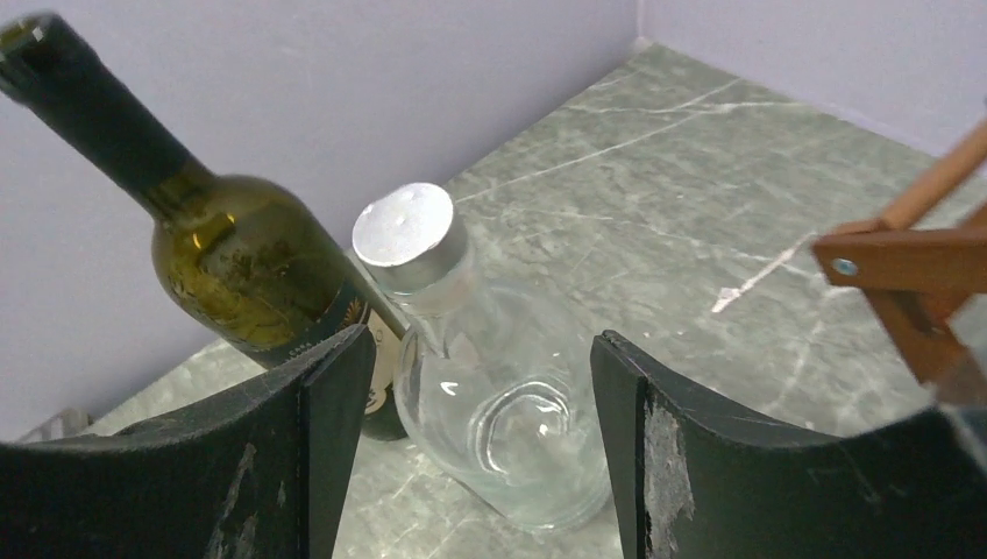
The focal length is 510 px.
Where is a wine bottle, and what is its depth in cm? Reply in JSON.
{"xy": [258, 274], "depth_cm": 22.1}
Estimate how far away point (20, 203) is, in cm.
34.4
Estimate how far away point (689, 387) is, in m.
0.10
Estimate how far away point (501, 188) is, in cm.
49.1
